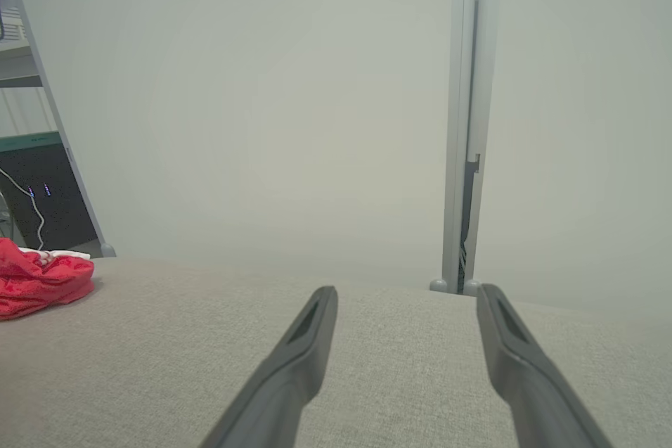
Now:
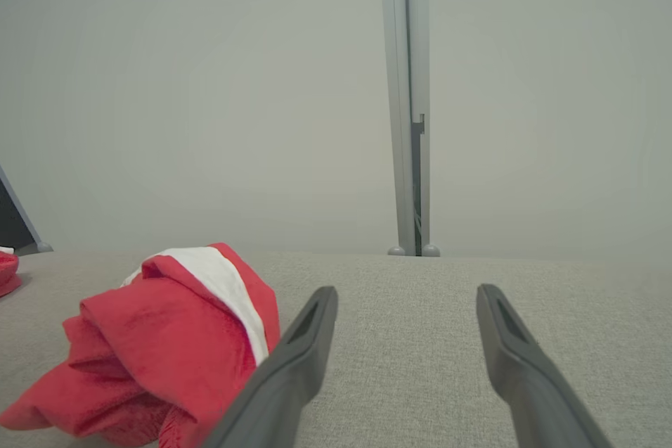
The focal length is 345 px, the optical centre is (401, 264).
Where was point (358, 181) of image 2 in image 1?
[407, 213]
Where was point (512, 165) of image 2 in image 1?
[564, 210]
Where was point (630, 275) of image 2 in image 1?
out of view
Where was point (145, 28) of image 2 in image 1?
[226, 59]
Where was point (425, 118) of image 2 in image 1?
[481, 158]
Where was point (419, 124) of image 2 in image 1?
[474, 163]
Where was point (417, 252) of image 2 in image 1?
[459, 289]
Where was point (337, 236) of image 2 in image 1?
[381, 264]
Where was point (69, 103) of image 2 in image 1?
[149, 120]
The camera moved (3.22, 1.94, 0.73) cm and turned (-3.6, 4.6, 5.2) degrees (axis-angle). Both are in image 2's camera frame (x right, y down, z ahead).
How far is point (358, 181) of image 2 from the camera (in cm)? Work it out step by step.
In image 1: (407, 213)
Lens distortion: small
Without the rotation = (407, 213) rotated by (3.6, -4.6, -5.2) degrees = (374, 191)
Parallax in x = 374 - 358 = 16 px
Pixels from centre = 374 - 401 = -27 px
Depth = (focal length * move right - pixels from centre * move ahead) / parallax = (345 * 3.22 - (-27) * 0.73) / 16 = (1110.9 - (-19.71)) / 16 = 1130.61 / 16 = 70.7 cm
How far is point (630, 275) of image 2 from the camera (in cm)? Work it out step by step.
In image 1: out of view, so can't triangulate
Depth: about 38.1 cm
